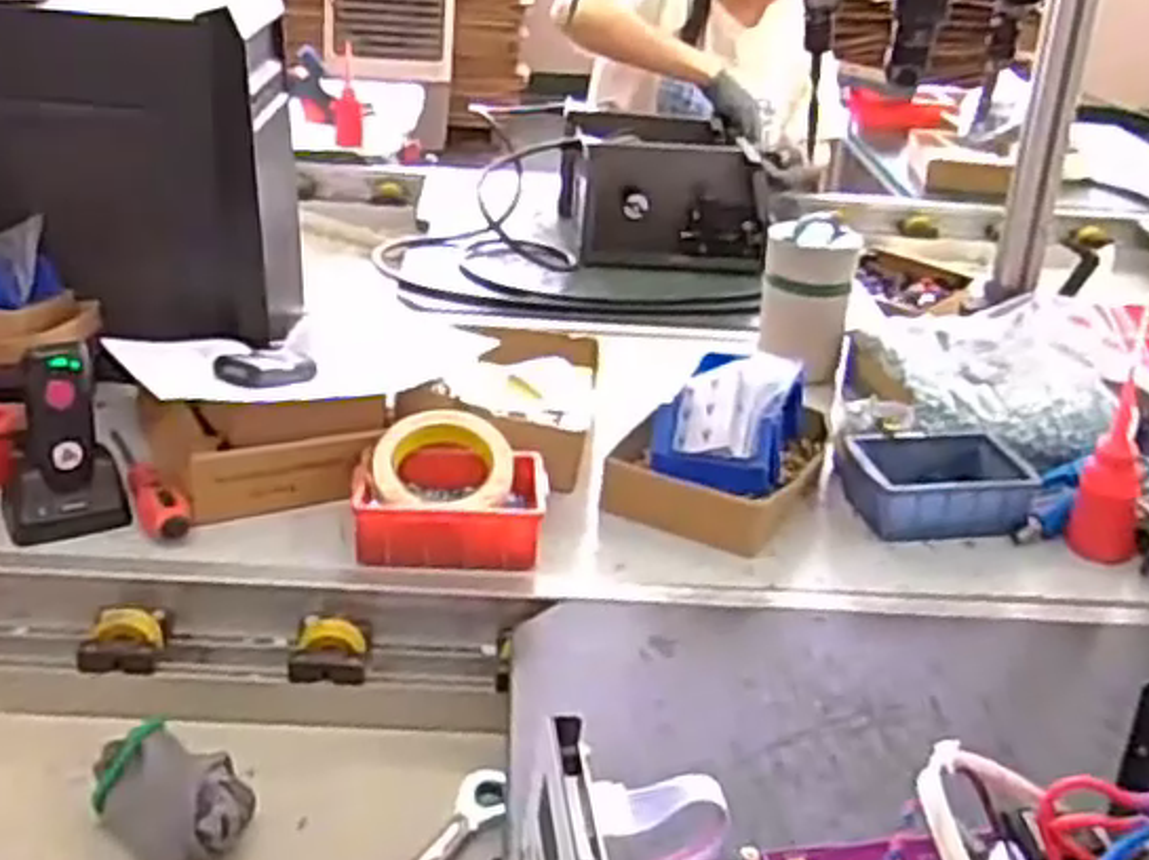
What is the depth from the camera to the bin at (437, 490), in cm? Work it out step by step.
Edges: (351, 490), (548, 490)
Real size across the view ≈ 15.3 cm
Size in pixels = 548 - 351 = 197 px
Focal length ≈ 1200 px
Distance from the camera = focal length * real size / size in pixels = 1200 * 15.3 / 197 = 93.2 cm
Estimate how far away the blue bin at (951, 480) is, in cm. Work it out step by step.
Edges: (841, 486), (1042, 484)
Real size across the view ≈ 17.3 cm
Size in pixels = sqrt((1042 - 841)^2 + (486 - 484)^2) = 201 px
Distance from the camera = focal length * real size / size in pixels = 1200 * 17.3 / 201 = 103.3 cm
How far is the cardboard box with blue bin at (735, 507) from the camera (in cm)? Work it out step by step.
Edges: (604, 457), (824, 457)
Real size across the view ≈ 18.9 cm
Size in pixels = 824 - 604 = 220 px
Distance from the camera = focal length * real size / size in pixels = 1200 * 18.9 / 220 = 103.1 cm
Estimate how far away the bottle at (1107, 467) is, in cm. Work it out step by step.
Edges: (1131, 378), (1114, 565)
Real size across the view ≈ 15.2 cm
Size in pixels = sqrt((1131 - 1114)^2 + (565 - 378)^2) = 188 px
Distance from the camera = focal length * real size / size in pixels = 1200 * 15.2 / 188 = 97.0 cm
